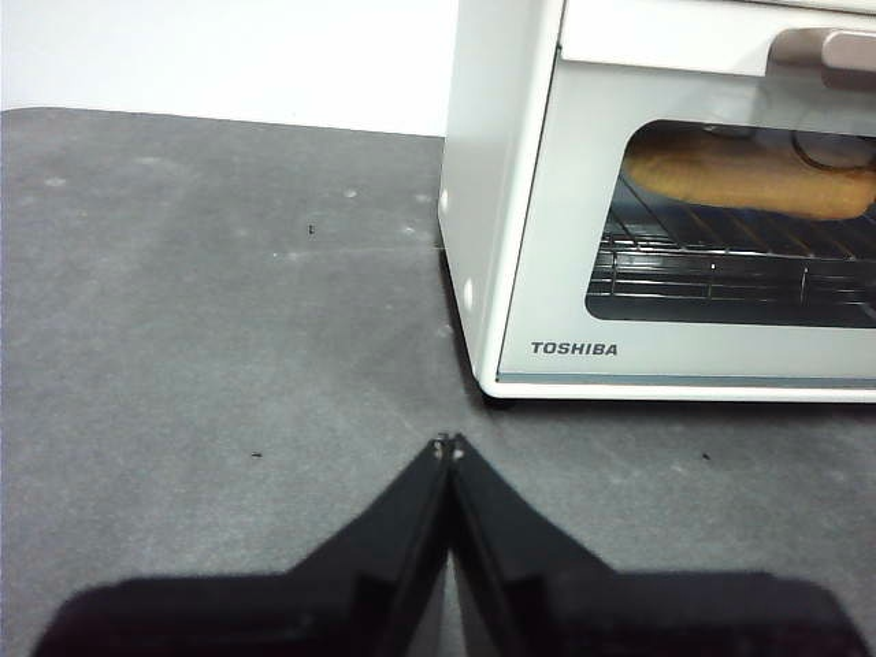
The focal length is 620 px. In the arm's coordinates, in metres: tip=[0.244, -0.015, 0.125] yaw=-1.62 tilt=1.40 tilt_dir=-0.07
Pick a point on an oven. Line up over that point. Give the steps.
Oven: pixel (585, 279)
Where the gripper would land: below the picture
Offset right in the picture ≈ 0.059 m
Offset up in the picture ≈ 0.145 m
Picture right, in the arm's axes = (cos(yaw), sin(yaw)) = (cos(-1.62), sin(-1.62)) = (-0.049, -0.999)
Picture up, in the arm's axes = (-sin(yaw), cos(yaw)) = (0.999, -0.049)
Move = offset right × picture right + offset up × picture up = 0.059 × (-0.049, -0.999) + 0.145 × (0.999, -0.049) = (0.142, -0.066) m
Target = tip + move = (0.244, -0.015) + (0.142, -0.066) = (0.386, -0.081) m
Length of the move = √(0.142² + (-0.066)²) = 0.157 m
Lined up before the move (within 0.02 m)? 0.157 ≥ 0.02, so no
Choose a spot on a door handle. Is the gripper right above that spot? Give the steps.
Door handle: pixel (838, 55)
Where the gripper would land: below the picture
Offset right in the picture ≈ 0.112 m
Offset up in the picture ≈ 0.119 m
Picture right, in the arm's axes = (cos(yaw), sin(yaw)) = (cos(-1.62), sin(-1.62)) = (-0.049, -0.999)
Picture up, in the arm's axes = (-sin(yaw), cos(yaw)) = (0.999, -0.049)
Move = offset right × picture right + offset up × picture up = 0.112 × (-0.049, -0.999) + 0.119 × (0.999, -0.049) = (0.113, -0.118) m
Target = tip + move = (0.244, -0.015) + (0.113, -0.118) = (0.357, -0.133) m
Length of the move = √(0.113² + (-0.118)²) = 0.163 m
Lined up (within 0.02 m)? 0.163 ≥ 0.02, so no
